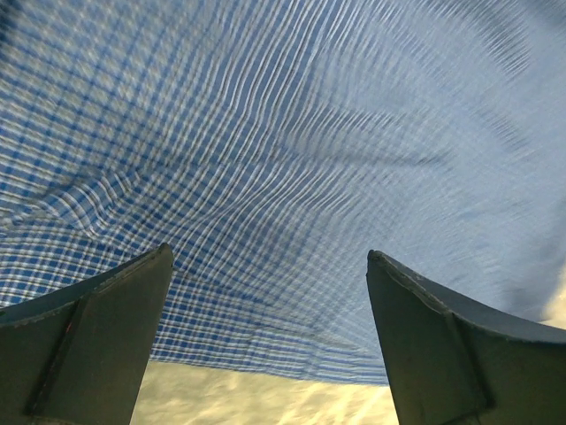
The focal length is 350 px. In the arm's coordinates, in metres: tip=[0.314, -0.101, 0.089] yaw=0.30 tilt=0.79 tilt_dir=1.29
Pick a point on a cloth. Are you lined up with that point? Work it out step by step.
Cloth: at (278, 139)
Spot straight below the gripper: (214, 217)
Gap right in the picture ≈ 0.041 m
Gap up in the picture ≈ 0.046 m
Picture right, in the arm's axes = (cos(yaw), sin(yaw)) = (cos(0.30), sin(0.30)) = (0.955, 0.296)
Picture up, in the arm's axes = (-sin(yaw), cos(yaw)) = (-0.296, 0.955)
Move = gap right × picture right + gap up × picture up = 0.041 × (0.955, 0.296) + 0.046 × (-0.296, 0.955) = (0.026, 0.056) m
New position = tip + move = (0.314, -0.101) + (0.026, 0.056) = (0.340, -0.045) m
Length of the move = √(0.026² + 0.056²) = 0.062 m
Lined up (within 0.02 m)? 0.062 ≥ 0.02, so no
